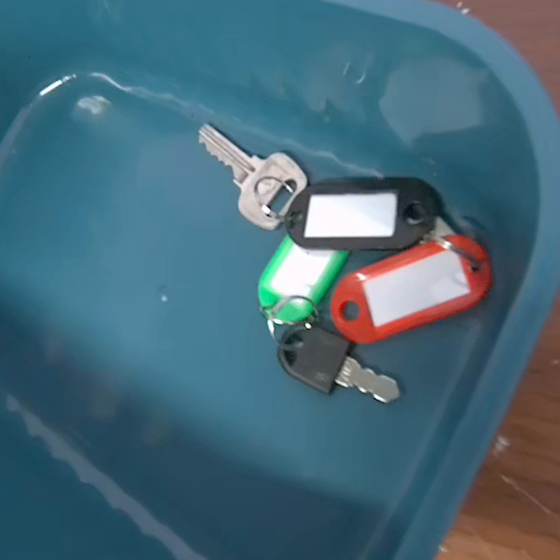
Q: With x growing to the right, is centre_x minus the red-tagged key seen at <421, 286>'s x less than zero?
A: yes
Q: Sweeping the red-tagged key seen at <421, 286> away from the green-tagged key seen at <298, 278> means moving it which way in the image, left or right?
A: right
